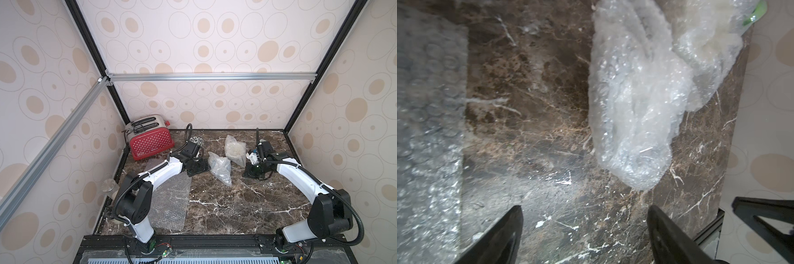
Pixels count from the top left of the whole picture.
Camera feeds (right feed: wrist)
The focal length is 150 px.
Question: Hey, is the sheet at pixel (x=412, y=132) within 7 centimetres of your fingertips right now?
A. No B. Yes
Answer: A

